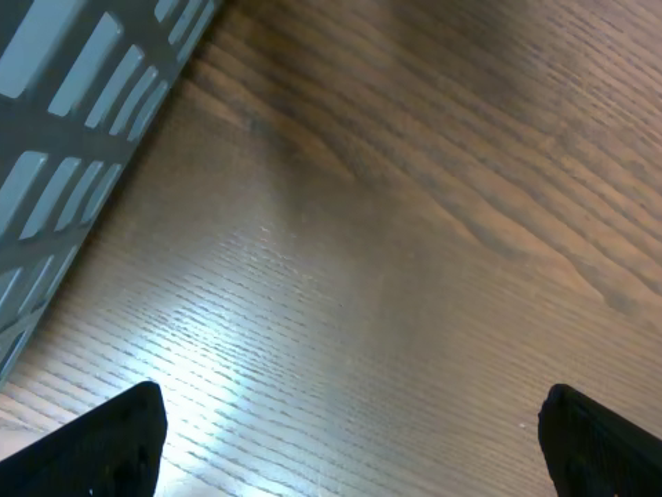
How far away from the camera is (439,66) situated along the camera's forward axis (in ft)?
0.76

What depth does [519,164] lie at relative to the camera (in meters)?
0.24

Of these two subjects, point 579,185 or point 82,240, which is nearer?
point 82,240

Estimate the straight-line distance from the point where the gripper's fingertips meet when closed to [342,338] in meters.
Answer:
0.14

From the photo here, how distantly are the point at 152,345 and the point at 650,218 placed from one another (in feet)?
0.93

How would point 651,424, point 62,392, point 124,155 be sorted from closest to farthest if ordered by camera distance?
point 124,155
point 62,392
point 651,424

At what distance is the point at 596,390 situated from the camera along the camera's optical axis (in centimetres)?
25.3

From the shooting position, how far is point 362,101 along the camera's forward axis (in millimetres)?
230

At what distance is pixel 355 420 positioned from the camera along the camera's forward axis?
243 mm

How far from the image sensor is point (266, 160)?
22.9 cm

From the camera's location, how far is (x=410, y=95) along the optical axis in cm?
23.2

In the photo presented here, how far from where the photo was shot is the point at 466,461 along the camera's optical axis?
250 millimetres

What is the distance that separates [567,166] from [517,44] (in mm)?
71

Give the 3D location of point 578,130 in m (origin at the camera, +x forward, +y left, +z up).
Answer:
(0.240, -0.137, 0.065)

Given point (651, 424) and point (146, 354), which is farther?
point (651, 424)

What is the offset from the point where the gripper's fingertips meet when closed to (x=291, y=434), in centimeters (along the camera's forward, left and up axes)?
(14.6, 2.4, -6.6)

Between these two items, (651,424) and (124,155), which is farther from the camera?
(651,424)

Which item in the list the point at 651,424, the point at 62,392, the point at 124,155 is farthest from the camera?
the point at 651,424

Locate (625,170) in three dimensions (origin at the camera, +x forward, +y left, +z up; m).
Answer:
(0.244, -0.166, 0.044)

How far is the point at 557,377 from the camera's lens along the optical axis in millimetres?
250

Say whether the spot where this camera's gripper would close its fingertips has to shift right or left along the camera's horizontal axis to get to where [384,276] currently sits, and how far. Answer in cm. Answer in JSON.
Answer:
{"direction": "right", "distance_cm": 2.5}

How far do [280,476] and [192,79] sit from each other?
0.696 ft

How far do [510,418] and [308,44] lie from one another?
231mm

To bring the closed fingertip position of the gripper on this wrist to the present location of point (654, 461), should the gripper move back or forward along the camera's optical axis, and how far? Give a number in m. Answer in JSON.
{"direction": "back", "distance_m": 0.035}

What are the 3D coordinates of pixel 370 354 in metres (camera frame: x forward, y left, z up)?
(0.241, -0.021, -0.057)

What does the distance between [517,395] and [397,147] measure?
15.5cm

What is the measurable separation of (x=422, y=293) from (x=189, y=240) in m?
0.12
